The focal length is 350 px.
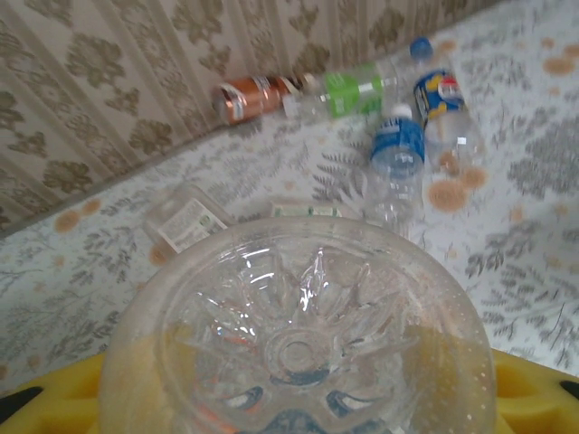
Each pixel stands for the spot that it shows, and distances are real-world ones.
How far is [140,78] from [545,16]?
63.3cm

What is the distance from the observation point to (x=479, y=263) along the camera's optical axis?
381mm

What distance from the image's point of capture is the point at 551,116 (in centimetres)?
46.1

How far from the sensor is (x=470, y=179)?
0.435 meters

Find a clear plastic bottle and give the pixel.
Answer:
(298, 334)

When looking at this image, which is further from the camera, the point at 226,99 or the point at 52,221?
the point at 52,221

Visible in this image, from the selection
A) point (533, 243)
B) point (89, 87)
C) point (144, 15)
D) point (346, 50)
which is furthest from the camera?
point (346, 50)

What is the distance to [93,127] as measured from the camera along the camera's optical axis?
0.500m

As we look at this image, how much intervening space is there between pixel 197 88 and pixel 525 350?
51.8 cm

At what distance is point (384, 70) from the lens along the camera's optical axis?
0.482 metres

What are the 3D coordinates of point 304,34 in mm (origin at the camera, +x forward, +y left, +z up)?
(529, -18, 276)

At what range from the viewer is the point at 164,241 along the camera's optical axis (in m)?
0.409

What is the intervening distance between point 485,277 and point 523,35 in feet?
1.382

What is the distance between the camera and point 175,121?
54.8 centimetres

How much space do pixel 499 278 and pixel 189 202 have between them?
359mm

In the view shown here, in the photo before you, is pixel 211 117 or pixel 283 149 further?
pixel 211 117

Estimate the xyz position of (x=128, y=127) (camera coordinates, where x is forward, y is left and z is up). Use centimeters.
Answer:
(52.1, 24.4, 13.5)

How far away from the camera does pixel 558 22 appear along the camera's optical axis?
1.797 feet
